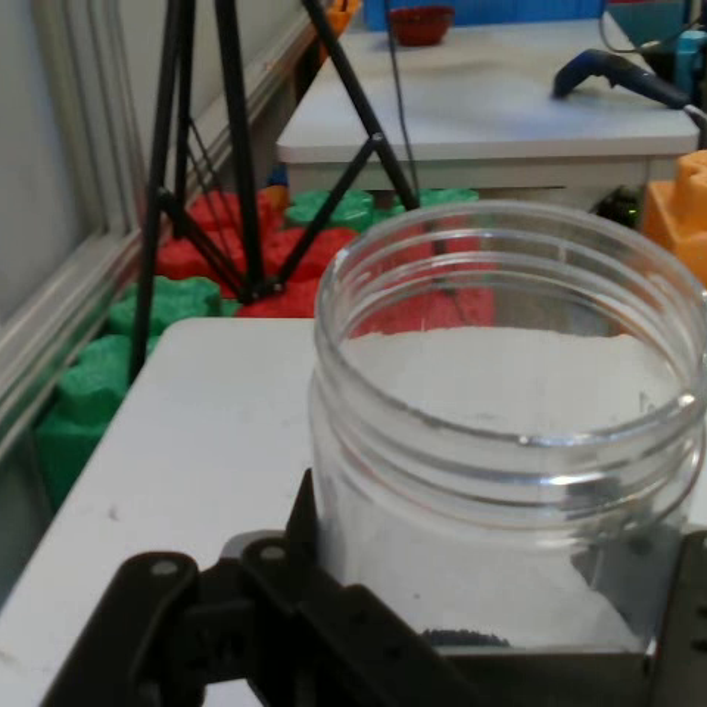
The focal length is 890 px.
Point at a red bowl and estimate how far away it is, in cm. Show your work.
Pixel: (416, 25)
Endpoints: (393, 28), (451, 24)
Span in the image = sqrt((451 - 393)^2 + (28 - 24)^2) = 58 px
Actual span: about 12.1 cm
Distance from the camera = focal length * actual span / span in the image = 890 * 12.1 / 58 = 185.7 cm
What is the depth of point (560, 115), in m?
1.34
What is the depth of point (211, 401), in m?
0.73
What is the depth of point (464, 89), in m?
1.53
